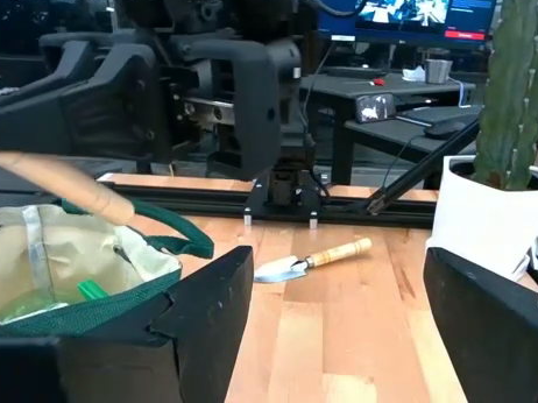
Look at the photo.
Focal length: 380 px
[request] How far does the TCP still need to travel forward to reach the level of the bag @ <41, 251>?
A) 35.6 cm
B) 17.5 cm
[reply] B
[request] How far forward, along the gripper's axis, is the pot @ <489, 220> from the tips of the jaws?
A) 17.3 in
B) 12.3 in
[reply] B
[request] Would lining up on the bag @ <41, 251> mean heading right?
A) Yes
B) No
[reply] B
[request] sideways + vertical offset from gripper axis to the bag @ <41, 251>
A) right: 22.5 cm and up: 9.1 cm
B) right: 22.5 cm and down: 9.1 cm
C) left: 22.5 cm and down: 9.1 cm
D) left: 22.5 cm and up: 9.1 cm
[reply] C
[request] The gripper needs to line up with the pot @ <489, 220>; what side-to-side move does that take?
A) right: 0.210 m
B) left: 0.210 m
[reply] A
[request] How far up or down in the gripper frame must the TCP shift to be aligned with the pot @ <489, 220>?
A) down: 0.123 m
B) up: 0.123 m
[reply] A
